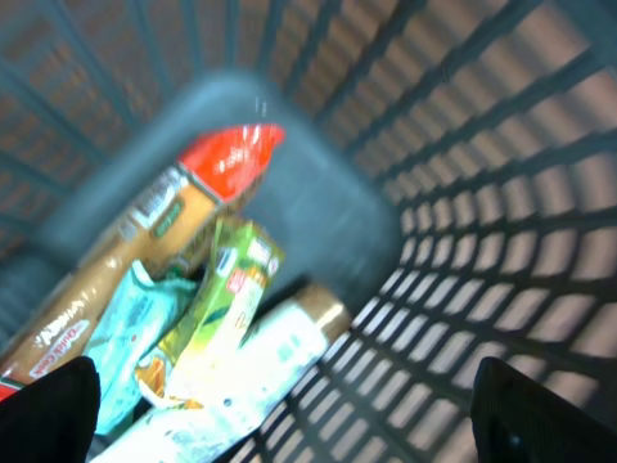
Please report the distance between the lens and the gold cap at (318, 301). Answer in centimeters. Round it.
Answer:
32
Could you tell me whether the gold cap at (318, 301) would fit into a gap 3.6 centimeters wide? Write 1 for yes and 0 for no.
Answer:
1
